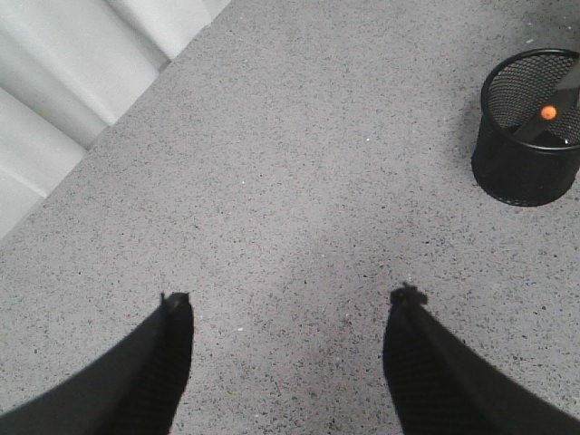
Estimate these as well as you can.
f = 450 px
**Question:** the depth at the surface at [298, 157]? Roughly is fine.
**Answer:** ~455 millimetres

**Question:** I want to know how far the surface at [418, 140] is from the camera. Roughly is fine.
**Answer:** ~433 millimetres

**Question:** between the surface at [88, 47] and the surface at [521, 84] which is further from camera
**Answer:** The surface at [88, 47]

